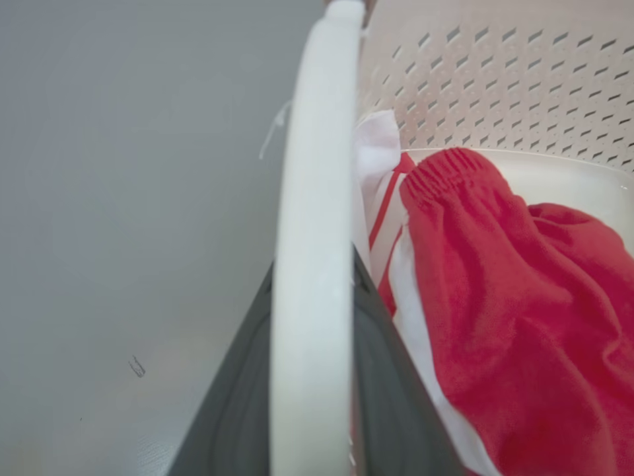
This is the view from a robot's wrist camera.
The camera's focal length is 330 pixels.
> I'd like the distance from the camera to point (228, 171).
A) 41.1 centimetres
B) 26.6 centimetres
A) 41.1 centimetres
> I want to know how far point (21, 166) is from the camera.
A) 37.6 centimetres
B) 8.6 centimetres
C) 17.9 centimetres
A) 37.6 centimetres
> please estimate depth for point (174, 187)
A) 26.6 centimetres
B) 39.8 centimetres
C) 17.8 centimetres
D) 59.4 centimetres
B) 39.8 centimetres
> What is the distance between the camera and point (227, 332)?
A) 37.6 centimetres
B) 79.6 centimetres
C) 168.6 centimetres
A) 37.6 centimetres
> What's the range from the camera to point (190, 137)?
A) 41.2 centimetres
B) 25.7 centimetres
A) 41.2 centimetres
